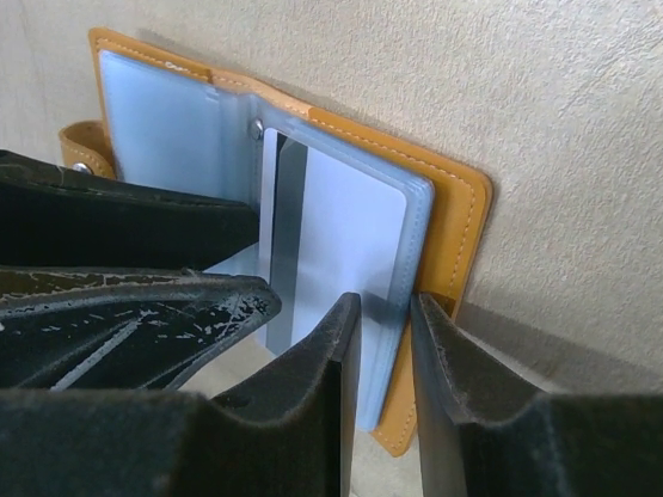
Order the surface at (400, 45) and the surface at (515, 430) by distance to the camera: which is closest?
The surface at (515, 430).
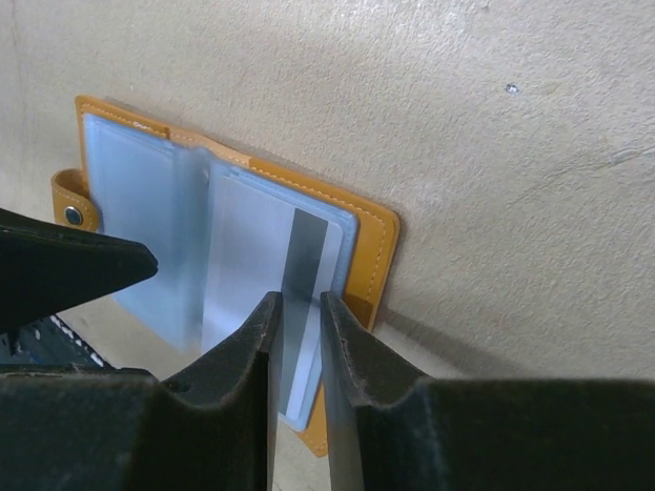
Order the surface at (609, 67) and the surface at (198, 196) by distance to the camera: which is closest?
The surface at (609, 67).
